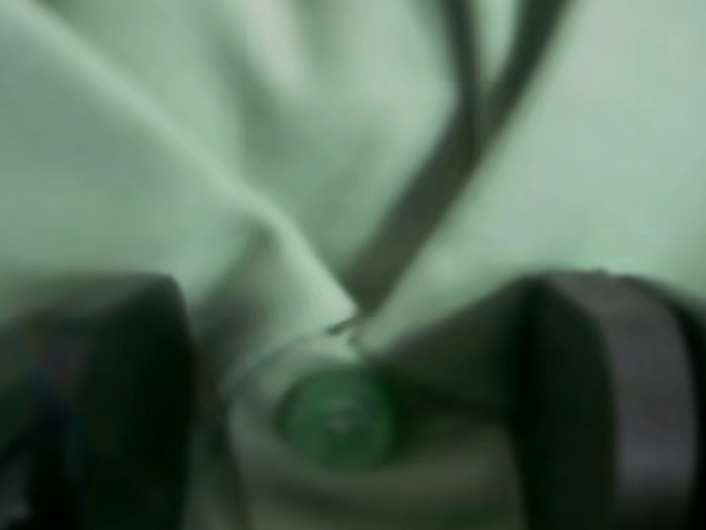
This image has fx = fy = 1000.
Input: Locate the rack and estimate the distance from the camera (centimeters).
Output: I can't find the rack in this picture.
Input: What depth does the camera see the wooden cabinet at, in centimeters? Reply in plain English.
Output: There isn't a wooden cabinet in this view.
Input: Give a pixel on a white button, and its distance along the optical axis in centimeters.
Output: I'd need a view that shows the white button, and this one doesn't.
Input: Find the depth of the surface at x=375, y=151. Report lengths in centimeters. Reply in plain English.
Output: Estimated at 11.8 cm.
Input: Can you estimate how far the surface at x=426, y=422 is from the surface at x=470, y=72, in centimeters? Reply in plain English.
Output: Just about 4.1 cm.
